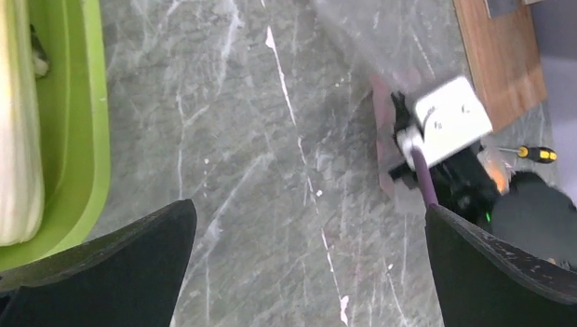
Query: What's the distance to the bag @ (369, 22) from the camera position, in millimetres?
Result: 475 millimetres
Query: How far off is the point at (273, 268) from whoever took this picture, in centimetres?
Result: 39.3 centimetres
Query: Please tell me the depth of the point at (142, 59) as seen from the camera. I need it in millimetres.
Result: 334 millimetres
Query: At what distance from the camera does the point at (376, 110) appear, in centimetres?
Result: 47.8 centimetres
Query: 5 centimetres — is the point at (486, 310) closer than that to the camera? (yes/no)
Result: no
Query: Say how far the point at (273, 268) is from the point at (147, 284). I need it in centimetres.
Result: 28.8 centimetres
